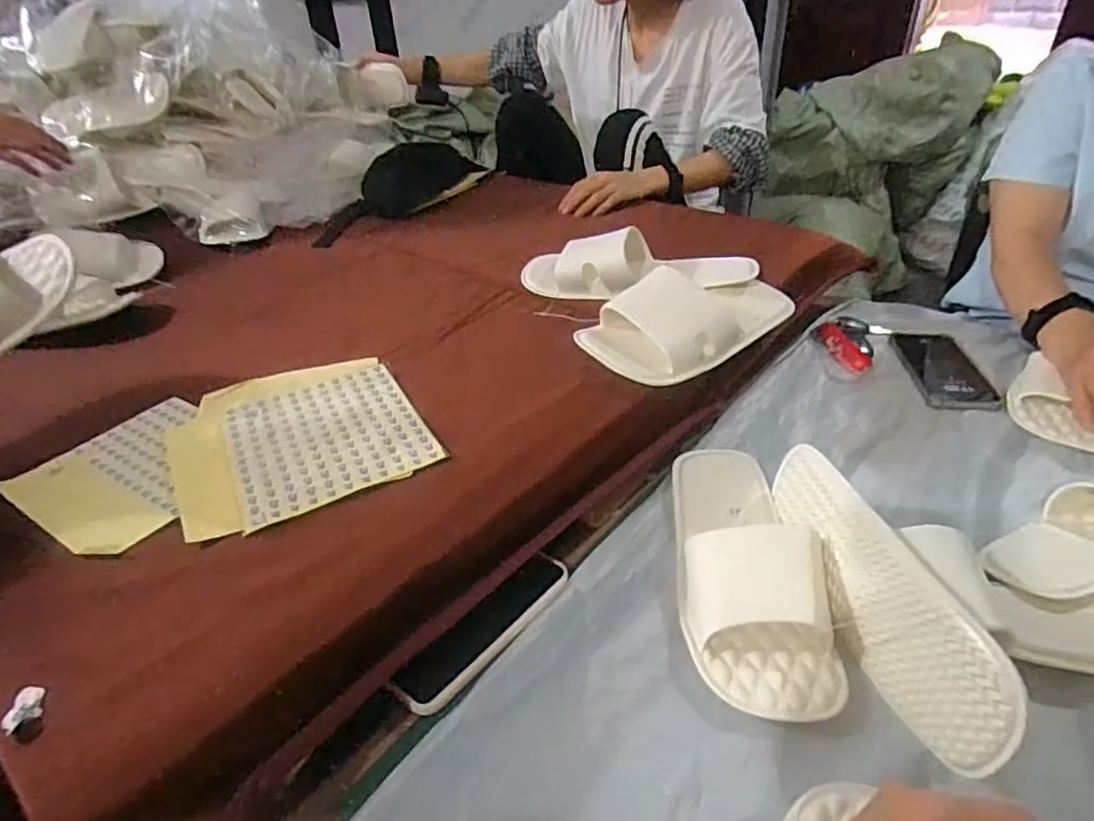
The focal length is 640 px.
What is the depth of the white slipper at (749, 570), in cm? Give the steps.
Edge pixels: (723, 450), (778, 721)
Actual size parallel to the image plane: about 22.8 cm
Size in the image = sqrt((778 - 723)^2 + (721 - 450)^2) = 277 px
Distance from the camera = focal length * actual size / size in the image = 640 * 22.8 / 277 = 52.7 cm
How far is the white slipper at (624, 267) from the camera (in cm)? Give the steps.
Edge pixels: (520, 283), (751, 258)
Actual size parallel to the image plane: about 27.7 cm
Size in the image = sqrt((751 - 520)^2 + (283 - 258)^2) = 232 px
Distance from the camera = focal length * actual size / size in the image = 640 * 27.7 / 232 = 76.4 cm
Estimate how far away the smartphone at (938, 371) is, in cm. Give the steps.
Edge pixels: (889, 335), (1002, 407)
Actual size parallel to the image plane: about 16.1 cm
Size in the image = sqrt((1002 - 889)^2 + (407 - 335)^2) = 134 px
Distance from the camera = focal length * actual size / size in the image = 640 * 16.1 / 134 = 76.9 cm
